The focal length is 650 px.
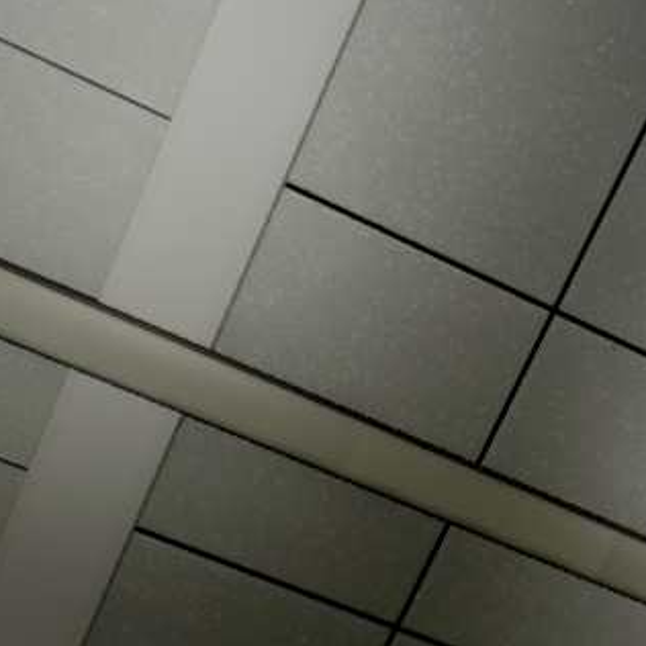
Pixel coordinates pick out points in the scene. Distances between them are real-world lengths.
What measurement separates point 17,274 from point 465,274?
3.57ft

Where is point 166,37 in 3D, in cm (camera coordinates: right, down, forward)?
(-35, -68, 166)

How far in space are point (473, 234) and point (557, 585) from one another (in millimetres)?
1031

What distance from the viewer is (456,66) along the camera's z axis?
1.59m

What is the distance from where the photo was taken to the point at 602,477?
172cm

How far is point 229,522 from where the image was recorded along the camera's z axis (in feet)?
6.08

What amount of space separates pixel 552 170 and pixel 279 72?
716 millimetres

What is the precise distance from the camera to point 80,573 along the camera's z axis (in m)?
1.89

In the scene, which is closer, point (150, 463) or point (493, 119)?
point (493, 119)

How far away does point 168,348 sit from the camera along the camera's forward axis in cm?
173

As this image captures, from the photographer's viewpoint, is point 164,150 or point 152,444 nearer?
point 164,150

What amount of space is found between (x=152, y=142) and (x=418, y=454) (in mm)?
1024

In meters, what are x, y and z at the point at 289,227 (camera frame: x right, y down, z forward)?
(-0.07, -0.24, 1.70)

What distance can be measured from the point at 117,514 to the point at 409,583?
0.80 meters

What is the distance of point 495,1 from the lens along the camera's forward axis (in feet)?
5.09

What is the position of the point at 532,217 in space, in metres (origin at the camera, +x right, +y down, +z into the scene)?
(0.55, -0.27, 1.62)

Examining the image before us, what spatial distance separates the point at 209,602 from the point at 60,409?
2.15 ft

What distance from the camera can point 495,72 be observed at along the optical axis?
1.58 m

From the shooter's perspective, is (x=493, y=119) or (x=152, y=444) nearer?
(x=493, y=119)

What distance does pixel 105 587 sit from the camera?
189 centimetres

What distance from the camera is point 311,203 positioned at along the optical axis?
1.69 meters
